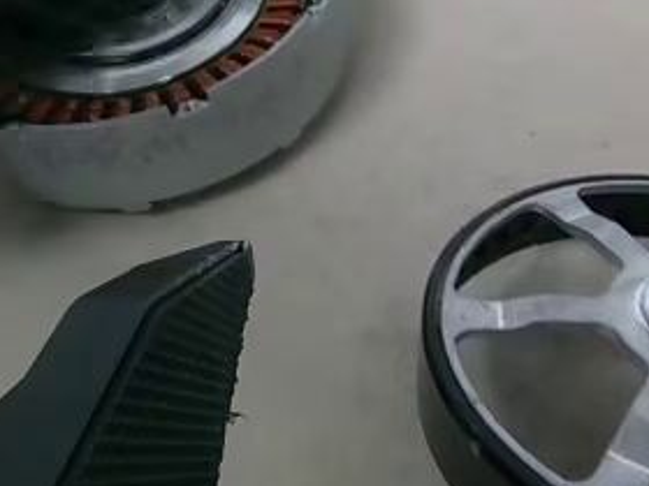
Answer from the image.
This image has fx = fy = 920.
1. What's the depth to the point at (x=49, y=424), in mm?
69 millimeters
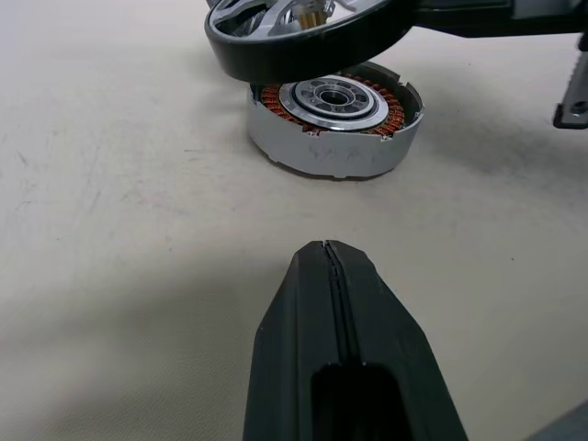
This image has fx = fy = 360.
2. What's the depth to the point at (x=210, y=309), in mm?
119 millimeters
